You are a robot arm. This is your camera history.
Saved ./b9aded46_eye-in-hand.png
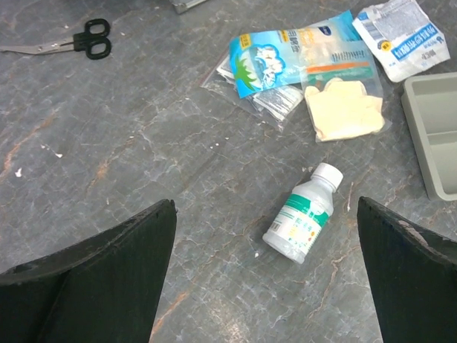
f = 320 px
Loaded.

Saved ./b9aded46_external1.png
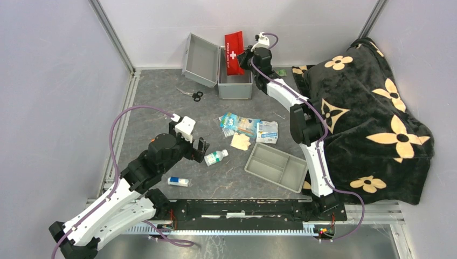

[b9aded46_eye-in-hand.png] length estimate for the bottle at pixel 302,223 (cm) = 10.1
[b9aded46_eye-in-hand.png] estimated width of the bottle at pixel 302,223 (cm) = 4.4
